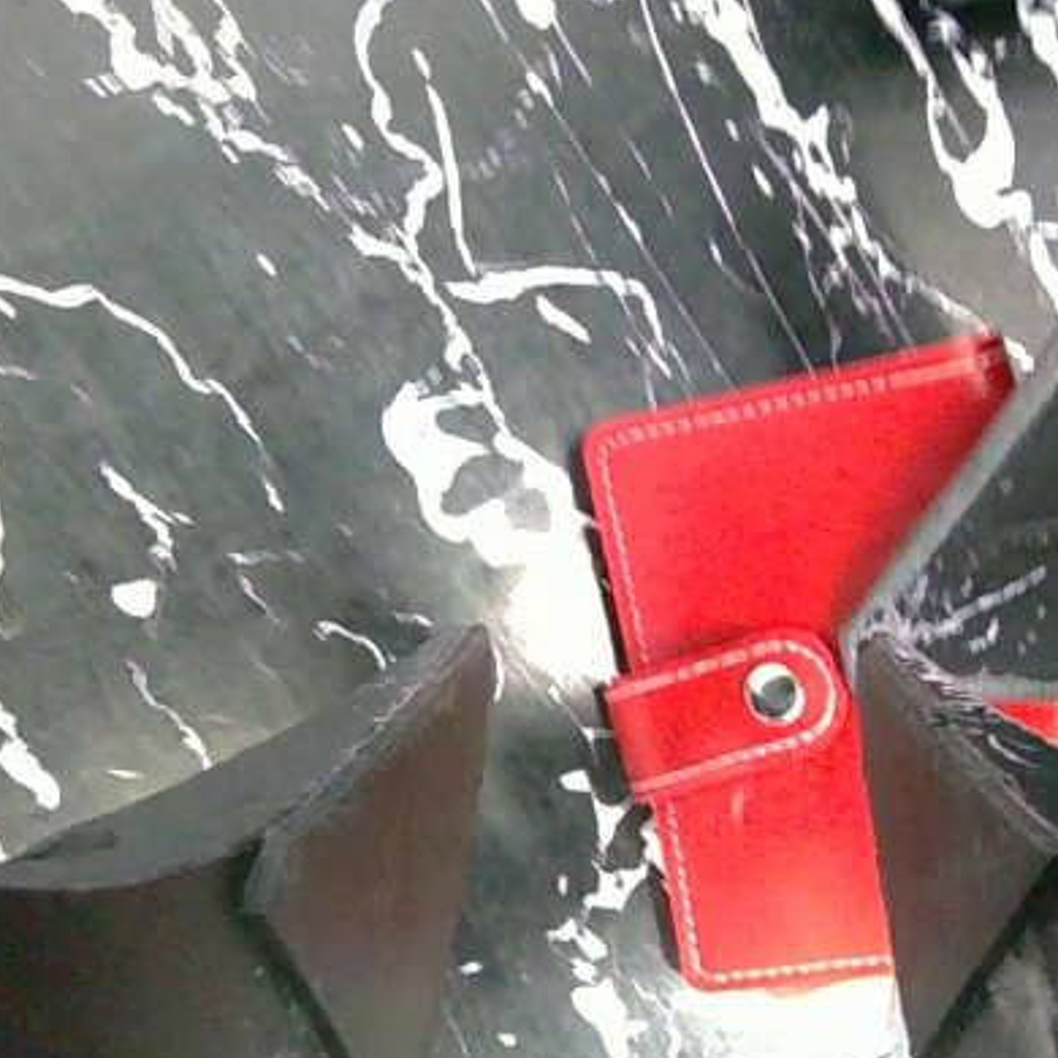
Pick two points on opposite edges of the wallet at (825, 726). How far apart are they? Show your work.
Actual span ≈ 10.6 cm
Edges: (795, 378), (848, 975)
Span in the image = √((848 - 795)² + (975 - 378)²) = 599 px
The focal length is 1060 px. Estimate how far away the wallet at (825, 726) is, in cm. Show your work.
Depth = focal length × actual span / span in the image = 1060 × 10.6 / 599 = 18.8 cm
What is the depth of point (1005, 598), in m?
0.159
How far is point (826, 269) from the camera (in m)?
0.218
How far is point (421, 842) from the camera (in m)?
0.113
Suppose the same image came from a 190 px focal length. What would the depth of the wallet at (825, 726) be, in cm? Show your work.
Depth = focal length × actual span / span in the image = 190 × 10.6 / 599 = 3.4 cm
